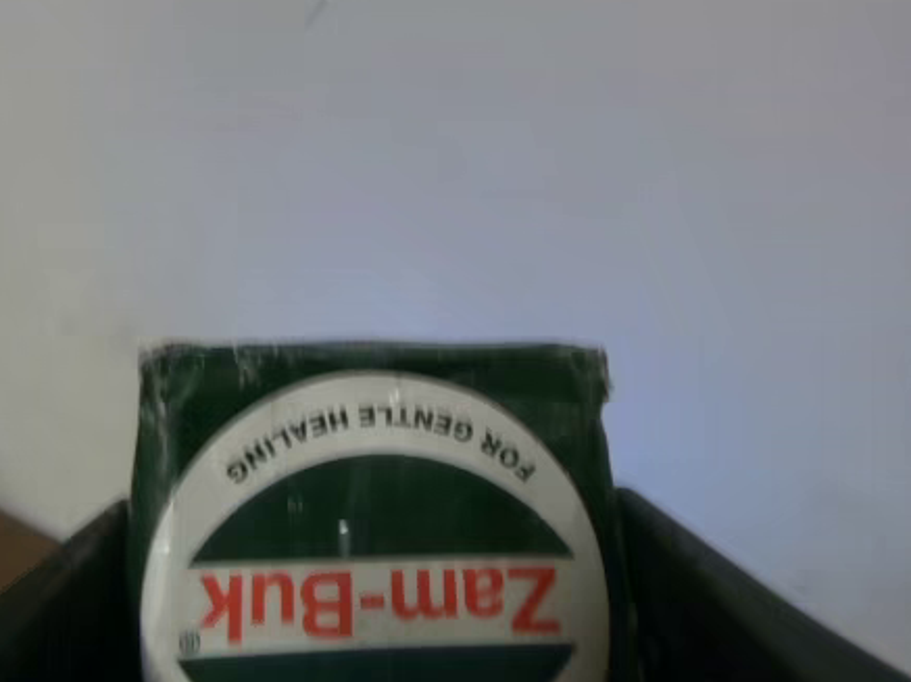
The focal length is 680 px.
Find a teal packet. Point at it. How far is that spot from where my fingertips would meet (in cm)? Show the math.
Where the fingertips would meet: at (363, 556), depth ~ 9.5 cm
Teal packet: at (378, 541), depth ~ 8.0 cm
Ahead = object depth - fingertip depth = 8.0 - 9.5 = -1.5 cm
Right of the fingertips ~ 0.2 cm
Down from the fingertips ~ -0.7 cm
Straight-line distance = sqrt(ahead**2 + right**2 + down**2) = sqrt((-1.5)**2 + 0.2**2 + (-0.7)**2) = 1.7 cm
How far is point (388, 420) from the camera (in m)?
0.084
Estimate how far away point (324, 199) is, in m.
0.227
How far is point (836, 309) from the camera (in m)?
0.177
